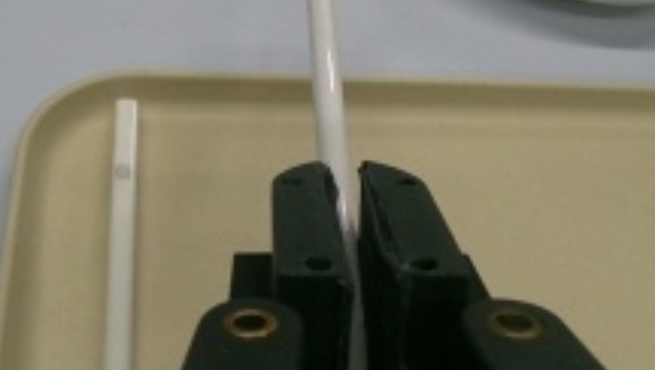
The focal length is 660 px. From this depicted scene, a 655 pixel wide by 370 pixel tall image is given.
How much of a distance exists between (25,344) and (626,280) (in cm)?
17.5

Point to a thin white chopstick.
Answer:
[322,47]

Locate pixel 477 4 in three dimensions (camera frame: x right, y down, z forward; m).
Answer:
(0.069, -0.084, 0.310)

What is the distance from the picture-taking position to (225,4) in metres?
0.27

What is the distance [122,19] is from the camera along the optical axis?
0.25 m

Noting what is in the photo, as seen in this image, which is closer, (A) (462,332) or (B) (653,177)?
(A) (462,332)

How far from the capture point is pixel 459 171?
0.743 ft

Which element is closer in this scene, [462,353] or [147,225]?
[462,353]

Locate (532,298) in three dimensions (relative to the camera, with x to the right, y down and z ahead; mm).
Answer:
(59, 33, 198)

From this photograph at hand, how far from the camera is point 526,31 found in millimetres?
302

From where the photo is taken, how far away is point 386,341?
3.20 inches

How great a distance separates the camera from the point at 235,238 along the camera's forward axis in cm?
18.8

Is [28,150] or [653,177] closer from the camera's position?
[28,150]

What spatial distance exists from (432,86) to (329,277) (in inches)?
6.67

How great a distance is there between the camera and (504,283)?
200 millimetres

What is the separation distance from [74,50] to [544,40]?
20.0cm

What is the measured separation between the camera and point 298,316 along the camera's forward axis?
7.1cm

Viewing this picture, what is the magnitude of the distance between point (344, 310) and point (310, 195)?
0.073ft
